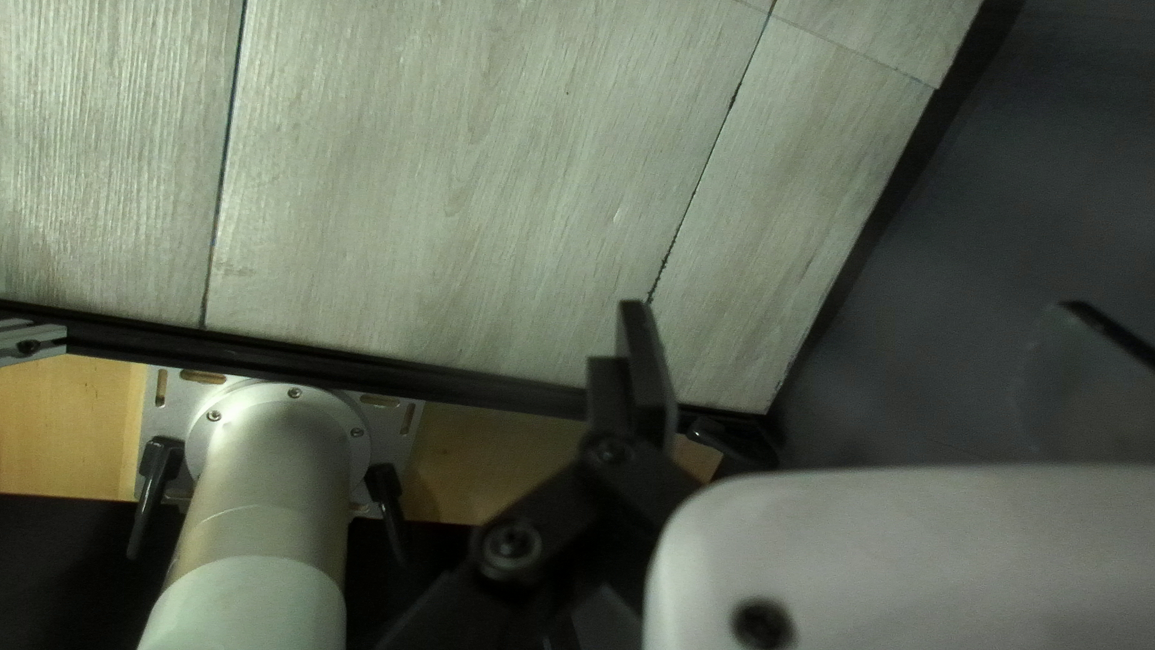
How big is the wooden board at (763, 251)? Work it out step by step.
Real size ≈ 29.4 cm
Opposite edges: (697, 402), (852, 52)
Apparent size = √((852 − 697)² + (402 − 52)²) = 383 px
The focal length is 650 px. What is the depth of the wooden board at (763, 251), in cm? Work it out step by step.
Distance from the camera = focal length × real size ÷ apparent size = 650 × 29.4 ÷ 383 = 49.9 cm
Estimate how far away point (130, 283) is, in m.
0.401
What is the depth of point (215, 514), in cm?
35.8
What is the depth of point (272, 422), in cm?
42.2
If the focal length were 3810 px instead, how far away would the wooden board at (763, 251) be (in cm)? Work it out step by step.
Distance from the camera = focal length × real size ÷ apparent size = 3810 × 29.4 ÷ 383 = 292.5 cm
